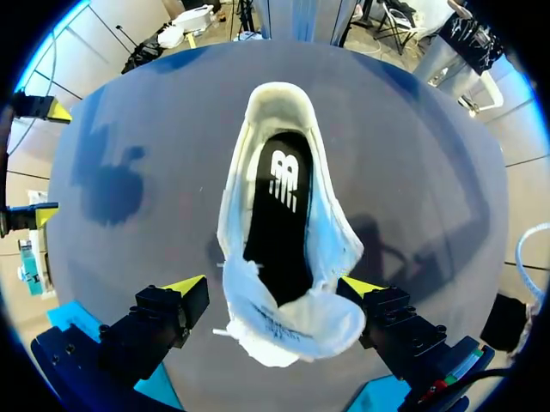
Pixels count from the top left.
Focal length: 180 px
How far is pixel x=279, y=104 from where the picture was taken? About 0.112 m
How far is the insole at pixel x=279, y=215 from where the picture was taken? About 0.170 m
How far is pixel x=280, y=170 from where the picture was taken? About 0.173 m
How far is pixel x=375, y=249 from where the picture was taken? About 0.209 m
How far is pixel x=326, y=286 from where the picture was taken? About 0.123 m
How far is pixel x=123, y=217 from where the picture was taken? About 0.225 m
